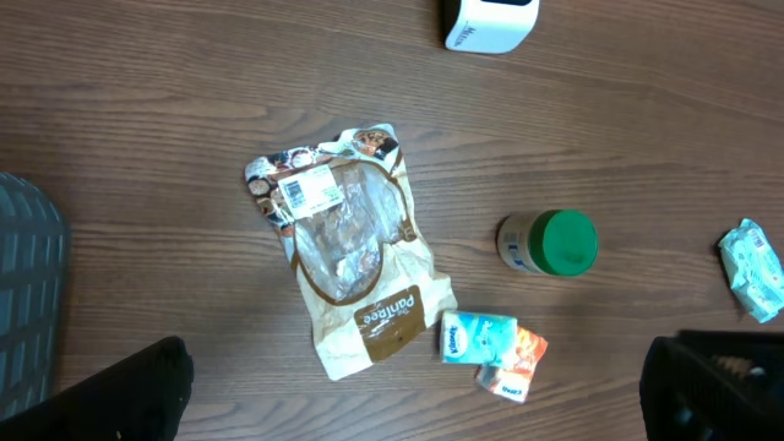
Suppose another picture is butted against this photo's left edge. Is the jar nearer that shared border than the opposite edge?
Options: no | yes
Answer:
no
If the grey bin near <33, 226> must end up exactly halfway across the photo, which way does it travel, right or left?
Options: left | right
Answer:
right
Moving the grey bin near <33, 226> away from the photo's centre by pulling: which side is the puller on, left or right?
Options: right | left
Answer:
left
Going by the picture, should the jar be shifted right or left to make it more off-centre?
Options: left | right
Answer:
right
